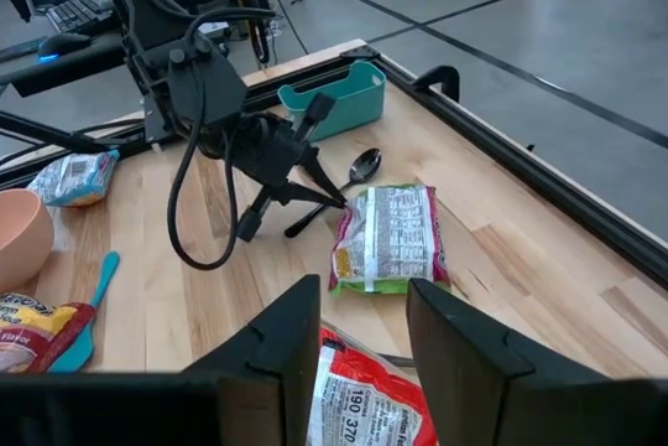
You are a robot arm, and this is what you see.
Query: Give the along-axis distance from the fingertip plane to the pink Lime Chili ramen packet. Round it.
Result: 10 in
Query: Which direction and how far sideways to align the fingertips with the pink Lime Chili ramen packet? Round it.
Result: right by 2 in
